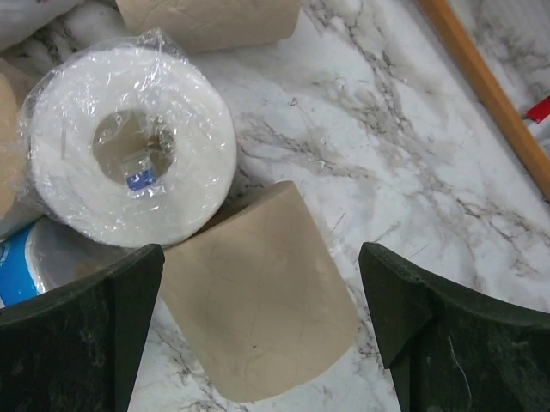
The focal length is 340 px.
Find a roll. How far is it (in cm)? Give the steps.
Position in the image: (215, 25)
Edges: (127, 26), (296, 26)
Apparent size = 296 - 127 = 169 px
Actual size: about 10.9 cm
Depth = focal length * actual size / apparent size = 340 * 10.9 / 169 = 21.9 cm
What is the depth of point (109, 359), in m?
0.096
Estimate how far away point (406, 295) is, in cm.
9.8
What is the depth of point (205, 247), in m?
0.185
